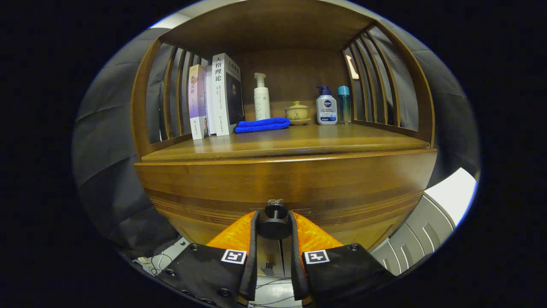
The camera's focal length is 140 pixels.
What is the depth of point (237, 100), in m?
0.389
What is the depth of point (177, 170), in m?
0.157
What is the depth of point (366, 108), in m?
0.338
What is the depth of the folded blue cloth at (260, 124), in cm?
34.1
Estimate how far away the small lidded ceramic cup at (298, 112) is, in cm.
40.3
